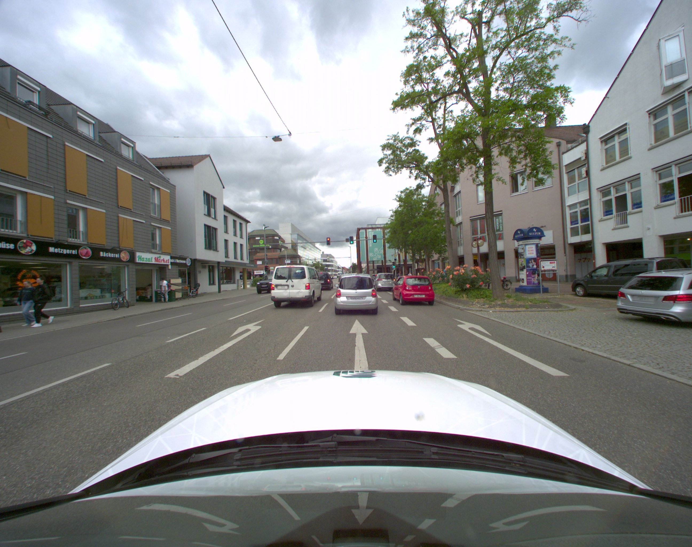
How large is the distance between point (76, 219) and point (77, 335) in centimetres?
1368

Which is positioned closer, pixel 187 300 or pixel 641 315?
pixel 641 315

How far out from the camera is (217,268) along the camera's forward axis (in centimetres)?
2740

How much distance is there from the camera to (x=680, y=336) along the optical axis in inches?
228

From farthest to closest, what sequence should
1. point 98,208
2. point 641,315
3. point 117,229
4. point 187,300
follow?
point 187,300
point 117,229
point 98,208
point 641,315

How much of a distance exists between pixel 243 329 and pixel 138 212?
15.3 metres

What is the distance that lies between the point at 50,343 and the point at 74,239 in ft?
31.1

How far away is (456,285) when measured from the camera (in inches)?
559

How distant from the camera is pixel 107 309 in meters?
14.4

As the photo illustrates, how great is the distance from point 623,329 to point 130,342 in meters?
12.4

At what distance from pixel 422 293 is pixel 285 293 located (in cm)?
635

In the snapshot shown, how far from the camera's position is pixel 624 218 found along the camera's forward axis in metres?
18.4

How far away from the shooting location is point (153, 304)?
1713 centimetres

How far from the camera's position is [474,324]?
7687mm

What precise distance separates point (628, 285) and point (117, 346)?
1396 centimetres

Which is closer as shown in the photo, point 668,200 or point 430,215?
point 668,200

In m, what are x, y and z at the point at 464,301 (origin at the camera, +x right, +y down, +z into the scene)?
(5.11, 1.32, 11.63)

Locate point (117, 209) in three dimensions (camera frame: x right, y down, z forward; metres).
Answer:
(-13.77, -3.62, 15.27)

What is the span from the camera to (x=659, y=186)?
14985 mm

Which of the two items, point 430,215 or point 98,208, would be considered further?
point 430,215

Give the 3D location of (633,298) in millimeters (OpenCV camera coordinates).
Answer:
(8221, 766, 7519)

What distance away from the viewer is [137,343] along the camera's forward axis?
241 inches

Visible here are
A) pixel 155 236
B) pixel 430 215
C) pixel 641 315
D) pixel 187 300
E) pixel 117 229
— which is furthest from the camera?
pixel 430 215
